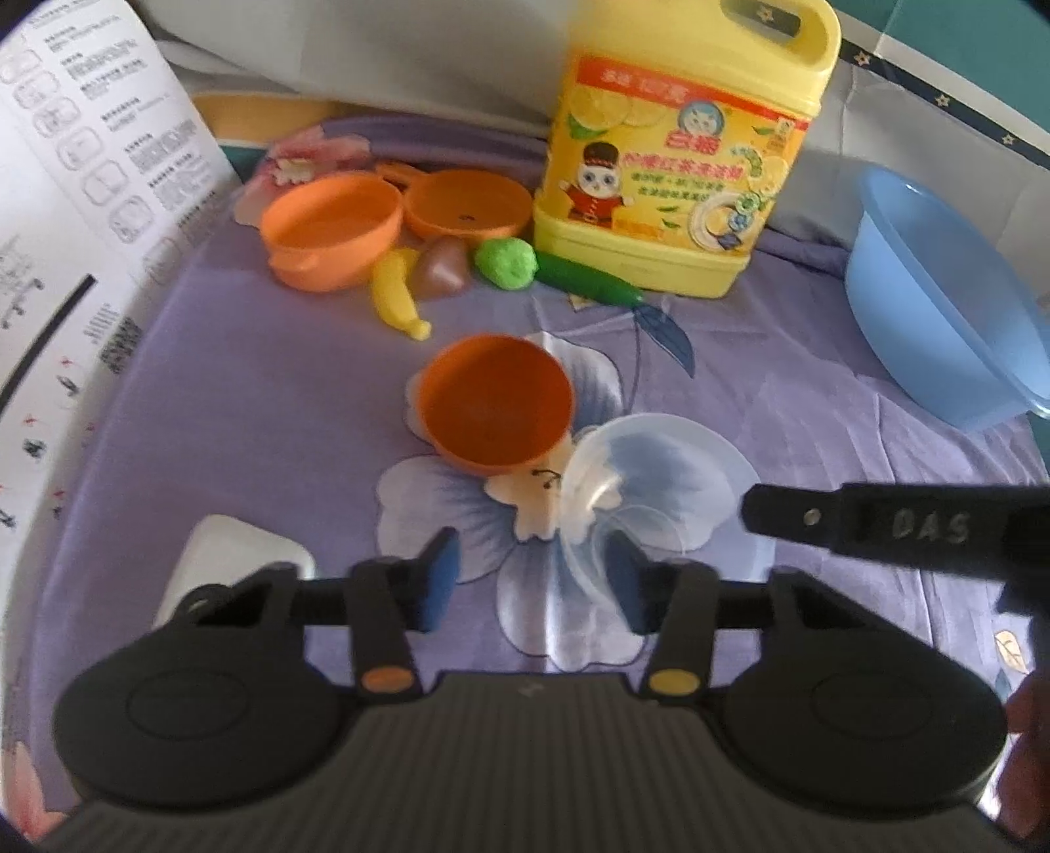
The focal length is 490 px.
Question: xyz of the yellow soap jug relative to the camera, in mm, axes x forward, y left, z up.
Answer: 213, -83, 158

